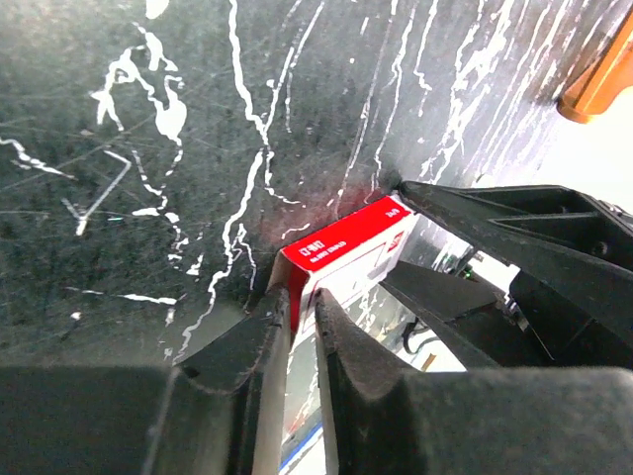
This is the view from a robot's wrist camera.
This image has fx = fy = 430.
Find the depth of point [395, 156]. Approximately 6.7 in.
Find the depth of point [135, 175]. Approximately 3.0 in.
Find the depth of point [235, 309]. Approximately 5.3 in.
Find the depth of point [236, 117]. Approximately 3.4 in.
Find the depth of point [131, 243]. Approximately 3.3 in.
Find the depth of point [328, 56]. Approximately 3.9 in.
